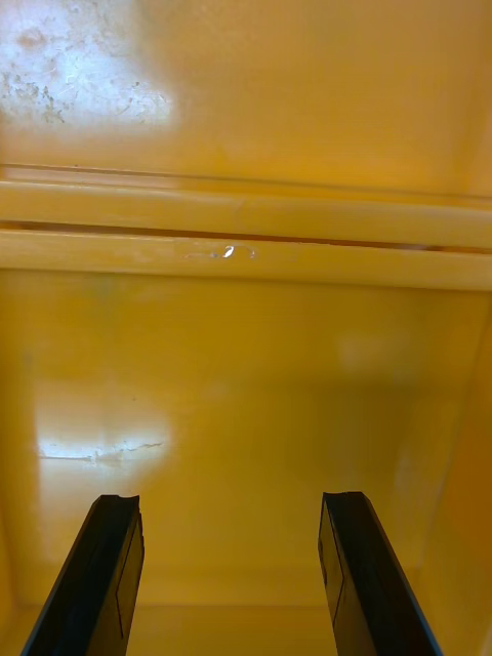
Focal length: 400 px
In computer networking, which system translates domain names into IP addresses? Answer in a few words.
The Domain Name System (DNS)
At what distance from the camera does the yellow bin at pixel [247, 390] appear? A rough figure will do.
The yellow bin at pixel [247, 390] has a depth from the camera of 0.25 m.
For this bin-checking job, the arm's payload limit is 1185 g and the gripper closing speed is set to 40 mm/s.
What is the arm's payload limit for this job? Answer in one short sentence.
The arm's payload limit is 1185 g.
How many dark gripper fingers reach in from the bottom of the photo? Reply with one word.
Two
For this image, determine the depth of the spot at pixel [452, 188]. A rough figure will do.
Measured from the camera, the spot at pixel [452, 188] is 0.21 m away.
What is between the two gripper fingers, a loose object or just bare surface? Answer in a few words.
Just bare surface
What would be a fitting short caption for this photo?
Gripper over empty yellow bins
